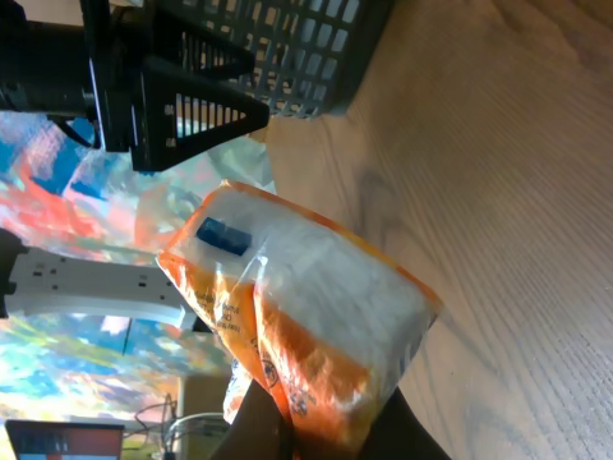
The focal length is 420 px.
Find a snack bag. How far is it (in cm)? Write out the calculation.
Pixel: (319, 313)
Opposite edges: (246, 370), (348, 232)
Size in pixels = √((348 - 246)² + (370 - 232)²) = 172 px
True size ≈ 3.2 cm
Distance = focal length × true size / size in pixels = 420 × 3.2 / 172 = 7.8 cm
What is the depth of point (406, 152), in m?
0.437
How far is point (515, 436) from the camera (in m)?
0.268
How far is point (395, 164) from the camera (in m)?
0.453
